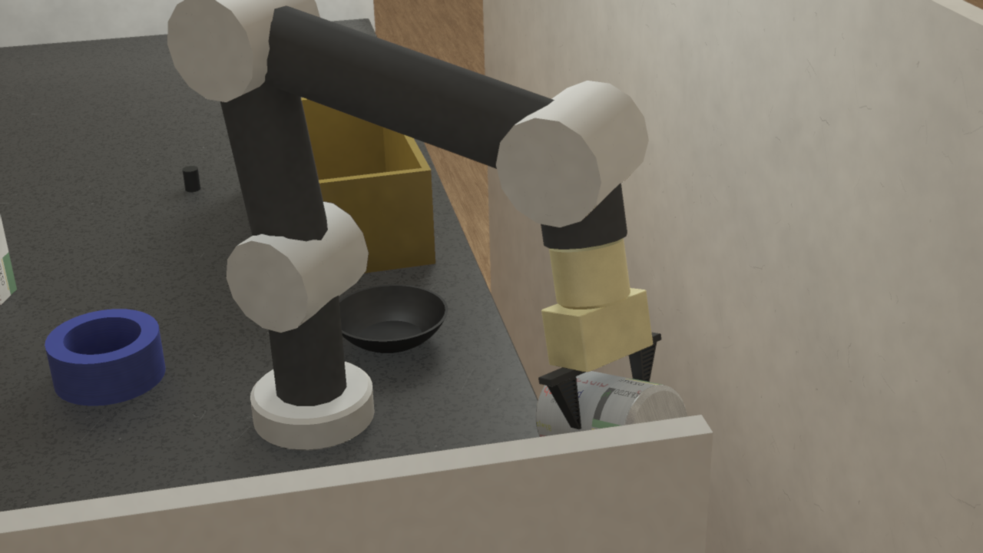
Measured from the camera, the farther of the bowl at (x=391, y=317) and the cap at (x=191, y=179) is the cap.
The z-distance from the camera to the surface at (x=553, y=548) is 78 cm.
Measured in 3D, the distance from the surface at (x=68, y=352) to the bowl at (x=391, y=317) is 33 cm.
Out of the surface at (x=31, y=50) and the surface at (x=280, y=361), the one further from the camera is the surface at (x=31, y=50).
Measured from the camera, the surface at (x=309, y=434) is 115 cm away.
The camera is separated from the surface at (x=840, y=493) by 112 cm.
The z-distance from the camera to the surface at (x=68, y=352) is 123 cm.
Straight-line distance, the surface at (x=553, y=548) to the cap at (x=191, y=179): 107 cm.
